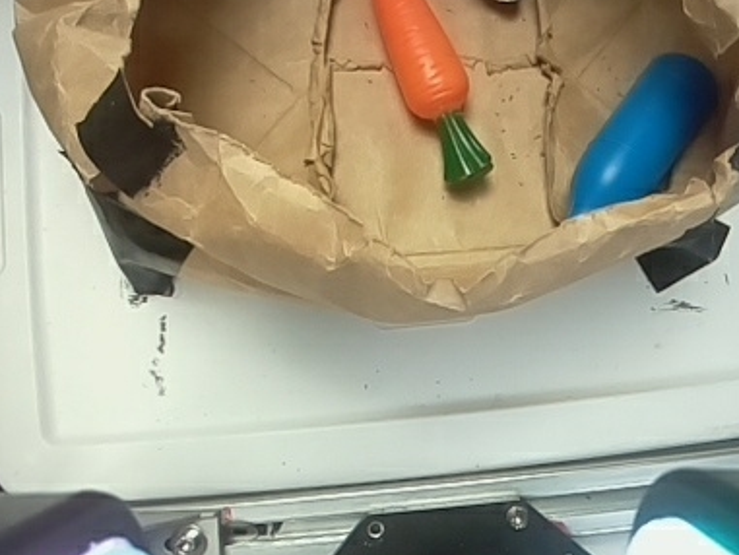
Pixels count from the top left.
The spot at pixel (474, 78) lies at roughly 30.2 cm from the camera.
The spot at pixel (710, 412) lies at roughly 27.7 cm from the camera.
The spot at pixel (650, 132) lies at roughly 26.4 cm from the camera.
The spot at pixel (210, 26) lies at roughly 30.5 cm from the camera.
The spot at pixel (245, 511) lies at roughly 27.8 cm from the camera.
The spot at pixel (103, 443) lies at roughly 28.5 cm from the camera.
